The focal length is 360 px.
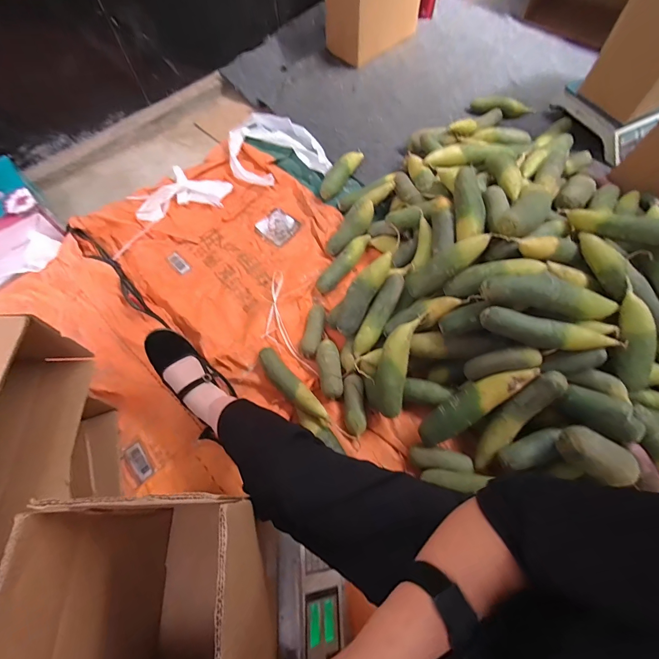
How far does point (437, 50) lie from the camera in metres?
1.516

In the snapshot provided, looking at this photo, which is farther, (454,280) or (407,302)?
(407,302)

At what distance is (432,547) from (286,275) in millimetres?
812

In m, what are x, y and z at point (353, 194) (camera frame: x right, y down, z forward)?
(0.076, -0.423, 1.110)

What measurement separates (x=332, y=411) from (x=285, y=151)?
35.24 inches

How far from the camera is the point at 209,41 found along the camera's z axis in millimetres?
1794

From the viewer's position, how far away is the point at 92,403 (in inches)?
32.80

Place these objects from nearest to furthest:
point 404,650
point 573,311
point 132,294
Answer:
point 404,650 < point 573,311 < point 132,294

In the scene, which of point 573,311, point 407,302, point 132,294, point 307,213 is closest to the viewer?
point 573,311

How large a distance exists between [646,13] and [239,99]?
1.287 metres

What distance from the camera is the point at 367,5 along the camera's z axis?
144.6cm

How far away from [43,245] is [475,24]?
6.360 ft

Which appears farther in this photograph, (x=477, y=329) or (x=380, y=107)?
(x=380, y=107)

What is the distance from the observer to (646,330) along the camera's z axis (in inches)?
27.05

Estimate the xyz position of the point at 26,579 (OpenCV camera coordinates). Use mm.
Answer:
(-274, 226, 324)

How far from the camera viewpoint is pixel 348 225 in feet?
3.424

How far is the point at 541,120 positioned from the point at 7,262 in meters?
1.825

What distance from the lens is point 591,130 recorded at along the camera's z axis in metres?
1.163

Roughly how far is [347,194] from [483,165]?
0.406 meters

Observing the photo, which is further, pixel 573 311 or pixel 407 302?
pixel 407 302

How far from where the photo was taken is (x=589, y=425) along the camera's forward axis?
704 millimetres

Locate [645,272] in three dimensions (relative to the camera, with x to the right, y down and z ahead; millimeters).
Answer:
(649, -118, 727)

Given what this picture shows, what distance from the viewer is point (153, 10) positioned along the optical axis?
5.343ft
